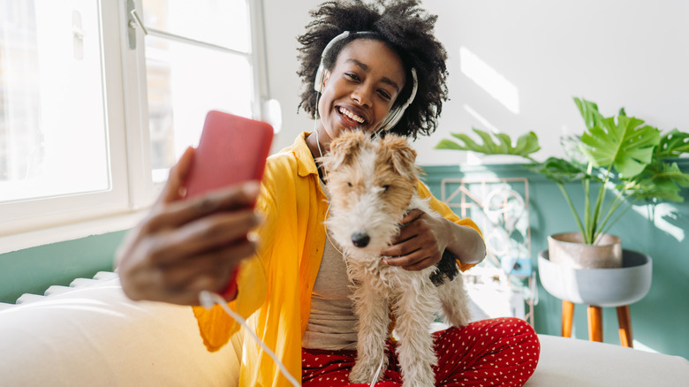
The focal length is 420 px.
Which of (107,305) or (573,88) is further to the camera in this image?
(573,88)

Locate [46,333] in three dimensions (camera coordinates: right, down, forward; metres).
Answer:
(-0.61, 0.29, 0.85)

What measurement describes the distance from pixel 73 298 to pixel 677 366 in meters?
1.91

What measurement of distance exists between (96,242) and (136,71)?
716 millimetres

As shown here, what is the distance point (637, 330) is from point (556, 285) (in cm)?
74

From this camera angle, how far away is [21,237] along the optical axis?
4.05ft

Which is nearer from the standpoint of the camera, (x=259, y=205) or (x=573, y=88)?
(x=259, y=205)

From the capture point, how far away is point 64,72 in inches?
60.7

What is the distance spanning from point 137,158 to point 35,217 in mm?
488

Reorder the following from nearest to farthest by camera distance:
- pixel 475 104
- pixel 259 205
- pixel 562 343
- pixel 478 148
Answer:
pixel 259 205 → pixel 562 343 → pixel 478 148 → pixel 475 104

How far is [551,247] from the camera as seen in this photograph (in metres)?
2.13

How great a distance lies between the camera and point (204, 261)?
1.38 ft

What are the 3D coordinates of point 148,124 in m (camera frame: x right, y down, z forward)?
(-0.83, -0.29, 1.77)

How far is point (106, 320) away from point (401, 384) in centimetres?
71

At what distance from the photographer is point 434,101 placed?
145 centimetres

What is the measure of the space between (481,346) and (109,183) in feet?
4.82

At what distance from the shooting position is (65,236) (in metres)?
1.36

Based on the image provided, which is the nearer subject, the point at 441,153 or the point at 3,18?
the point at 3,18

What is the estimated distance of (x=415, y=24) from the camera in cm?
126

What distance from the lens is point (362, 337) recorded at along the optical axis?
102 cm

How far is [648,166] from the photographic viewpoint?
201 cm

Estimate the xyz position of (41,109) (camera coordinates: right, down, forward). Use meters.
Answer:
(-1.09, -0.30, 1.49)

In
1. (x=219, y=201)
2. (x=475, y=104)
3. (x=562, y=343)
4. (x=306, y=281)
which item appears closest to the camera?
(x=219, y=201)
